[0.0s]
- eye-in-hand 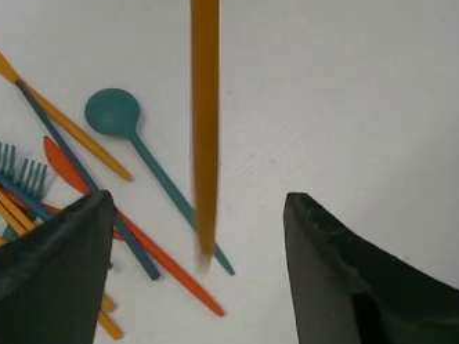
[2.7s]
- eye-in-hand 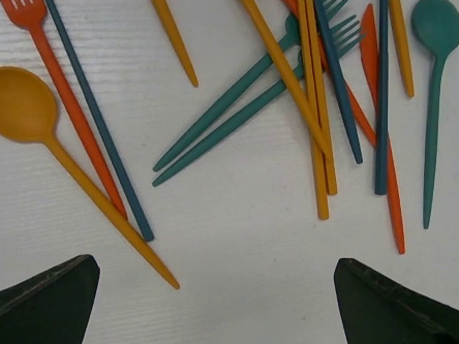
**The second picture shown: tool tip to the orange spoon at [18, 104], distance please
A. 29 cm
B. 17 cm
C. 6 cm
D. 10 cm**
B. 17 cm

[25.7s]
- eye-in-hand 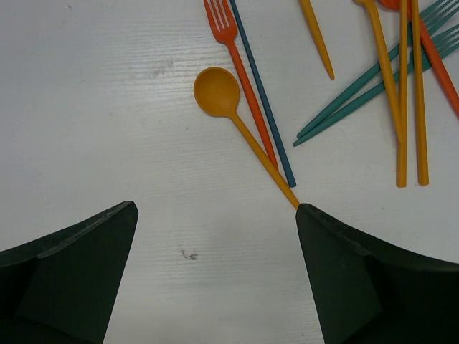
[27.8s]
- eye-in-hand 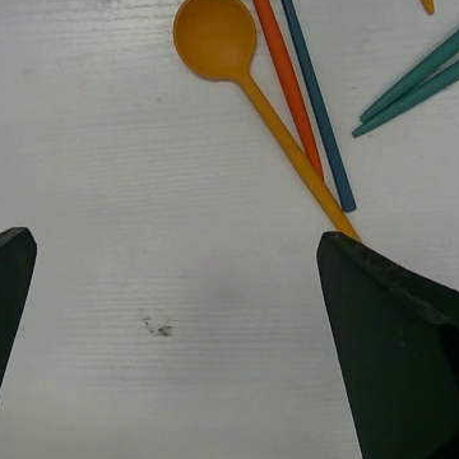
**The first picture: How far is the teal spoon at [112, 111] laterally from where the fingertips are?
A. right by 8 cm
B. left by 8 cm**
B. left by 8 cm

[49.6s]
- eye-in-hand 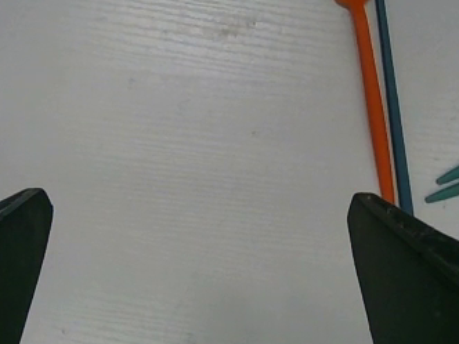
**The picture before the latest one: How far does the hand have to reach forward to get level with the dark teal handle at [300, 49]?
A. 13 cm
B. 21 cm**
A. 13 cm

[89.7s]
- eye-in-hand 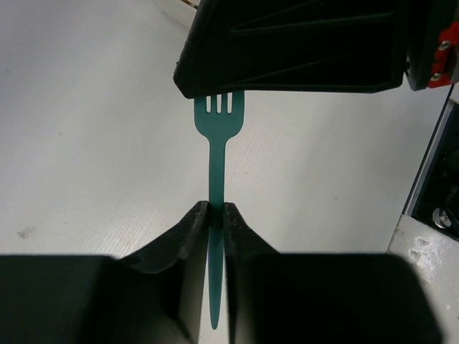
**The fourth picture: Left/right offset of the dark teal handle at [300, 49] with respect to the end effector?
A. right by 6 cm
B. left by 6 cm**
A. right by 6 cm

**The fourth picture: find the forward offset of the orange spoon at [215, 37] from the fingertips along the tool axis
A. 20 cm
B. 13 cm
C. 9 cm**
B. 13 cm

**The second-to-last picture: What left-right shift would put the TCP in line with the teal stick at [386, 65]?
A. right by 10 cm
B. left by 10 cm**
A. right by 10 cm

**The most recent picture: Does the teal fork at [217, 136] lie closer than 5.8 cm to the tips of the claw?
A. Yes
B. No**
A. Yes

